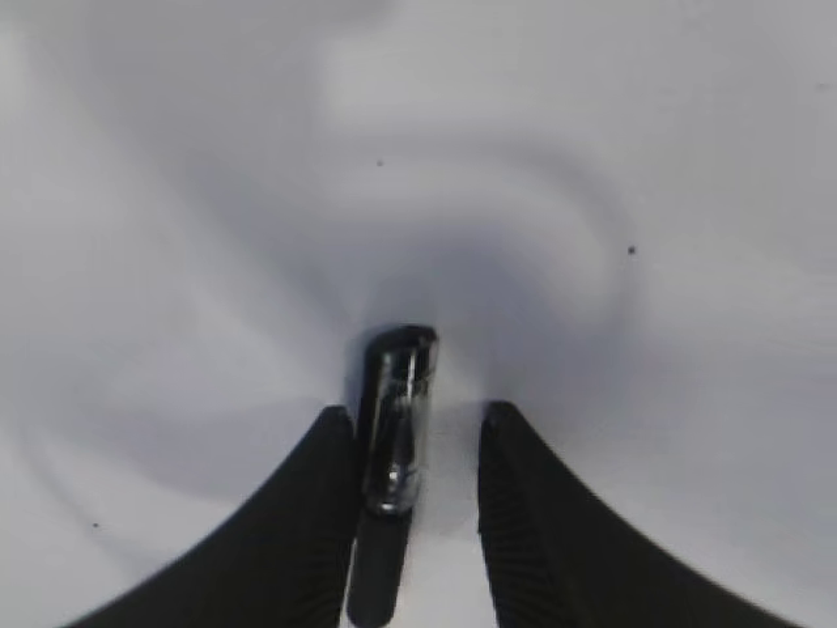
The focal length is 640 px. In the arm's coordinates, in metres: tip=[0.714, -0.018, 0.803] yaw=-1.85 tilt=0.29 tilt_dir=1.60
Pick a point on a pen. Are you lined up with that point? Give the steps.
Pen: pixel (396, 440)
Going straight down, the gripper lands at: (415, 424)
Offset right in the picture: about -0.001 m
Offset up in the picture: about 0.004 m
Picture right, in the arm's axes = (cos(yaw), sin(yaw)) = (cos(-1.85), sin(-1.85)) = (-0.276, -0.961)
Picture up, in the arm's axes = (-sin(yaw), cos(yaw)) = (0.961, -0.276)
Move = offset right * picture right + offset up * picture up = -0.001 * (-0.276, -0.961) + 0.004 * (0.961, -0.276) = (0.004, 0.000) m
New position = tip + move = (0.714, -0.018) + (0.004, 0.000) = (0.718, -0.018) m
Length of the move = sqrt(0.004^2 + 0.000^2) = 0.004 m
Lined up (within 0.02 m)? 0.004 < 0.02, so yes
